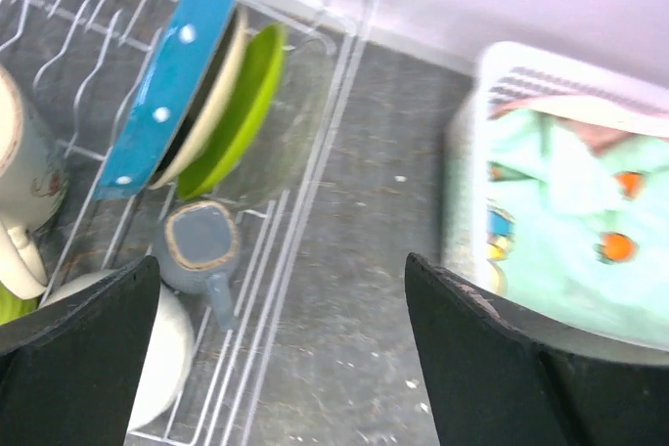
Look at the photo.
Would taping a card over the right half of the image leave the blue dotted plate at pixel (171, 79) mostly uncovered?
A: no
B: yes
B
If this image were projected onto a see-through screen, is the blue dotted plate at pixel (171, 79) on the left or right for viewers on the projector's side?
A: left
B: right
A
